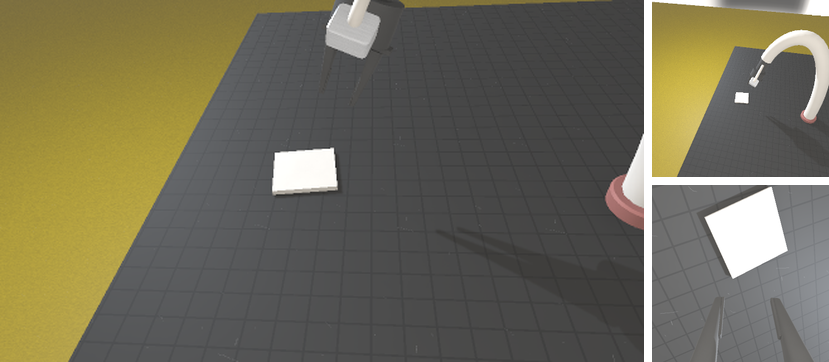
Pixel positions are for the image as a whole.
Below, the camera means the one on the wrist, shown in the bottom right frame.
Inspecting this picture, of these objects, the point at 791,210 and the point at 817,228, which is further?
the point at 817,228

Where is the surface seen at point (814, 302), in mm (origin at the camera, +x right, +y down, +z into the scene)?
(135, 54, 334)

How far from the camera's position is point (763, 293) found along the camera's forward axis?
288 mm

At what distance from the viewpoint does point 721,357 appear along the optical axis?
12.23 inches

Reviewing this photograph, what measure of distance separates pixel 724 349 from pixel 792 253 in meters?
0.194

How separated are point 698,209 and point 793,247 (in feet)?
0.486

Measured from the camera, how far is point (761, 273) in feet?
0.892

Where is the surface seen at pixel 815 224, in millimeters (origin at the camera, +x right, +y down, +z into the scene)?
(111, -73, 270)

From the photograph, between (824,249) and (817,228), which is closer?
(817,228)

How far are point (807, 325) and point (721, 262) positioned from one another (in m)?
0.222

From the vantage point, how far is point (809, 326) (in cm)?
35.5

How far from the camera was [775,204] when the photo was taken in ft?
0.755

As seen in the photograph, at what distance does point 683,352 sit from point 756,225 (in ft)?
0.722

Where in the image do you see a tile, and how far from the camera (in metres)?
(748, 232), 0.233 metres

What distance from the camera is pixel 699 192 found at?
0.664 ft

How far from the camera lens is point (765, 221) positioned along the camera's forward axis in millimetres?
234

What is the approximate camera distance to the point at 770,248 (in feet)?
0.828
